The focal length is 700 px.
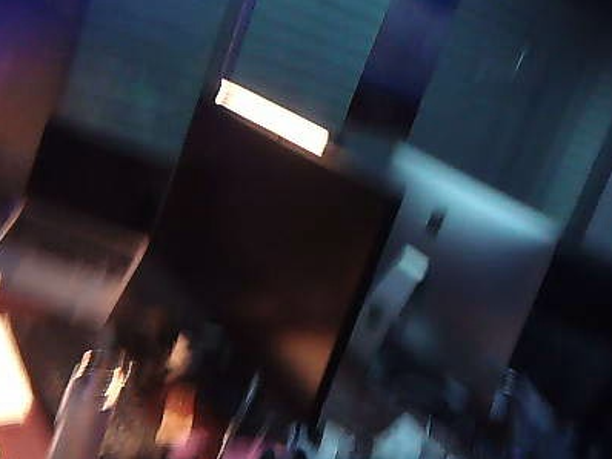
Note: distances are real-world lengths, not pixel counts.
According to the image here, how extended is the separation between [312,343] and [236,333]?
22.8cm

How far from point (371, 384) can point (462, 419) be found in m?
0.221

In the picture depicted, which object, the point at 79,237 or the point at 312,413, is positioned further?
the point at 79,237

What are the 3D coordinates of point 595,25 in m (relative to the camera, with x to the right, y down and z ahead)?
(1.205, -0.850, 2.812)

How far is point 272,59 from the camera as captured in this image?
2.141m

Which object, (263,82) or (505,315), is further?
(263,82)

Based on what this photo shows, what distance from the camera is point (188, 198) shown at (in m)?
1.504

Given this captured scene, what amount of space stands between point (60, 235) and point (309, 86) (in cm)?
97.4

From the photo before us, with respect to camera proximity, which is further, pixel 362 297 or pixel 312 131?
pixel 312 131

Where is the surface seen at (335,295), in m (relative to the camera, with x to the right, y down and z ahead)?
(0.046, 0.101, 1.074)

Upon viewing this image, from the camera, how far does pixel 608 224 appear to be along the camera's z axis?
3190 millimetres

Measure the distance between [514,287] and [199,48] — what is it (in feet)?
3.688

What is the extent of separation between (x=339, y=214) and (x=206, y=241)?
0.410 m

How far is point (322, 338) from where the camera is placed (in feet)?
3.562

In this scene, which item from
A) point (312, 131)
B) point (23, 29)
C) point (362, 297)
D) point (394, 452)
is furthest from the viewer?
point (23, 29)

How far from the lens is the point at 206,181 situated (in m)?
1.445

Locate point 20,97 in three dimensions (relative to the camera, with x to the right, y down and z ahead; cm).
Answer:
(-73.1, -34.1, 183.6)

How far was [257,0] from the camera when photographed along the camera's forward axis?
204.1 cm

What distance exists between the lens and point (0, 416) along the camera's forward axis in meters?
1.129

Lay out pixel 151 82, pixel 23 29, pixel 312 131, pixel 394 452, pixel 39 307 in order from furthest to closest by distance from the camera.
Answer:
pixel 151 82 → pixel 23 29 → pixel 39 307 → pixel 394 452 → pixel 312 131

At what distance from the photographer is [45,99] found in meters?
1.868

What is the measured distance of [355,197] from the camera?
106.1 centimetres

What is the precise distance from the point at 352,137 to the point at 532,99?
889 millimetres
